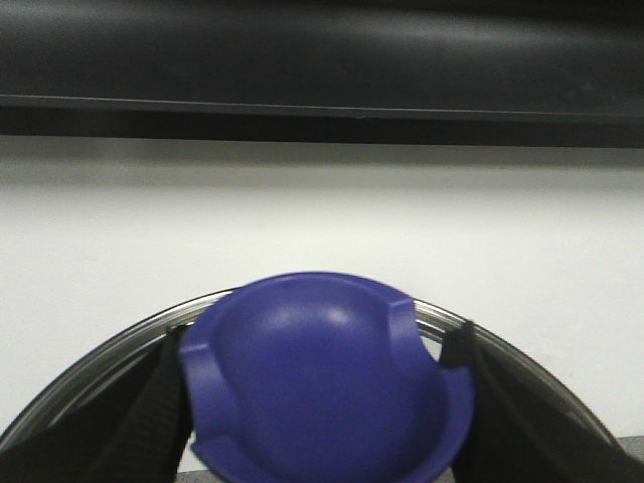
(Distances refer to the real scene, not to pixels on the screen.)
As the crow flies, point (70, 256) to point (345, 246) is 0.21 meters.
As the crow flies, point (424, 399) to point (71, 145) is 0.33 meters.
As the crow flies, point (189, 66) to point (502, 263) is 0.30 meters.
